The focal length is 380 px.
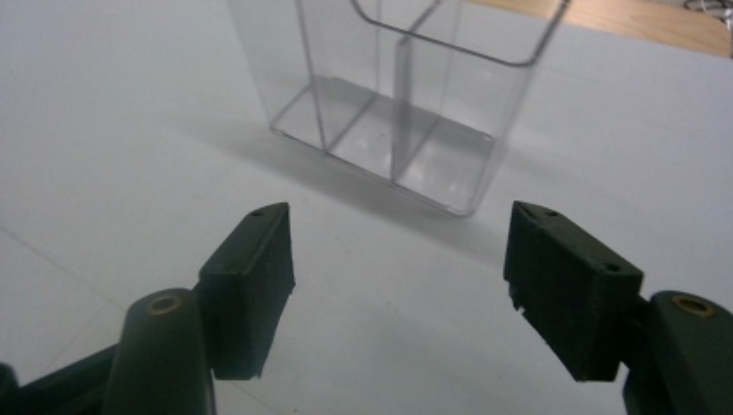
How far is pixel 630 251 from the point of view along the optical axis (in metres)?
0.175

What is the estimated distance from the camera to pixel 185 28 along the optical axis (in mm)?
283

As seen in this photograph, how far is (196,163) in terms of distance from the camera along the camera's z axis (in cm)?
21.1

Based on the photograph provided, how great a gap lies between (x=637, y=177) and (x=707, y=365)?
0.179 meters

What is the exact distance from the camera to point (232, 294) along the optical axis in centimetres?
6.9

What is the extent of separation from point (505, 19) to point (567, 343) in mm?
274

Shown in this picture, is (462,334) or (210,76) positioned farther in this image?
(210,76)

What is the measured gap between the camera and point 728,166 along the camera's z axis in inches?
7.86

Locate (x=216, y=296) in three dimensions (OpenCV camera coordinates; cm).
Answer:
(-2.7, 1.6, 6.9)

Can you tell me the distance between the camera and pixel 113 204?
7.72 inches

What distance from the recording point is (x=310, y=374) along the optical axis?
0.489 ft

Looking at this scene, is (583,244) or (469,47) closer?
(583,244)

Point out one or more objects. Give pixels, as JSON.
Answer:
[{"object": "organizer", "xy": [407, 104]}]

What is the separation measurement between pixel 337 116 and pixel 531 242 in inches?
6.04

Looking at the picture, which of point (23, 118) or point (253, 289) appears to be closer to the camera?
point (253, 289)

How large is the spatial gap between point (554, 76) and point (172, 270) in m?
0.252

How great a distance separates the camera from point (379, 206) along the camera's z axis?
192mm

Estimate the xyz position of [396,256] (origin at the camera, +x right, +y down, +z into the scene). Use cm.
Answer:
(1.5, 2.3, 17.6)
